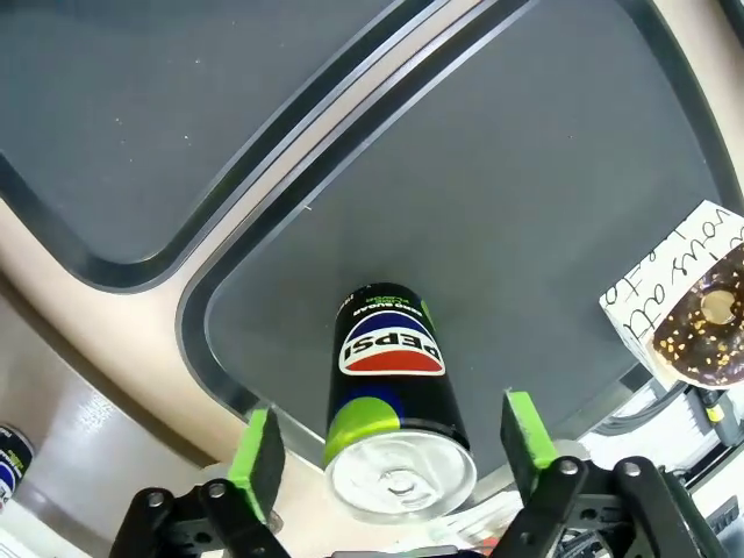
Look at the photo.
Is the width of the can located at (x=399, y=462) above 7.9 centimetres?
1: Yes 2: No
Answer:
2
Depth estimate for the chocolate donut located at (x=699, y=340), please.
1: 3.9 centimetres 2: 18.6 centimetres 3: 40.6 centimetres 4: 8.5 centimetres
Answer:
2
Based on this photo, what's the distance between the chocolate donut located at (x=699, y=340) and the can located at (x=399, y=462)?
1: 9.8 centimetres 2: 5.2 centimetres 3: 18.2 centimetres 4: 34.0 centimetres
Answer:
3
